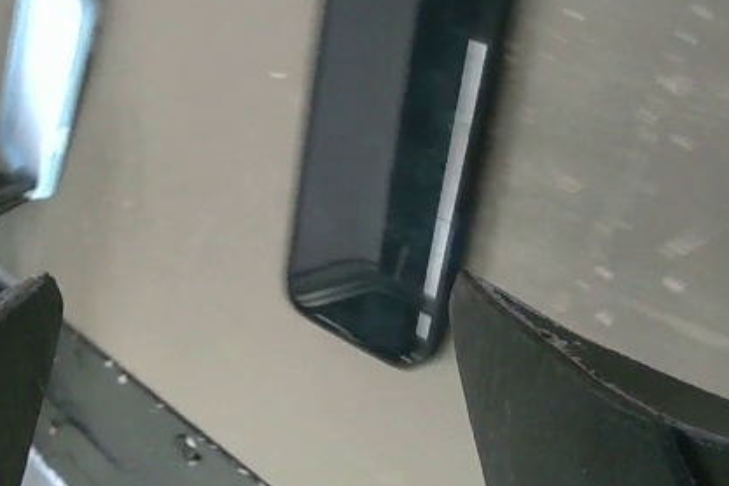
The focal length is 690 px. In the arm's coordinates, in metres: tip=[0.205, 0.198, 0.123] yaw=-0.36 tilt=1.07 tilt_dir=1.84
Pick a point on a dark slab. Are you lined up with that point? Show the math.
Dark slab: pixel (404, 138)
Going straight down, the gripper lands at: (506, 240)
Gap right in the picture ~ -0.032 m
Gap up in the picture ~ 0.034 m
Picture right, in the arm's axes = (cos(yaw), sin(yaw)) = (cos(-0.36), sin(-0.36)) = (0.936, -0.352)
Picture up, in the arm's axes = (-sin(yaw), cos(yaw)) = (0.352, 0.936)
Move = gap right * picture right + gap up * picture up = -0.032 * (0.936, -0.352) + 0.034 * (0.352, 0.936) = (-0.018, 0.043) m
Goal = tip + move = (0.205, 0.198) + (-0.018, 0.043) = (0.187, 0.241) m
Length of the move = sqrt((-0.018)**2 + 0.043**2) = 0.047 m
Lined up (within 0.02 m)? 0.047 >= 0.02, so no
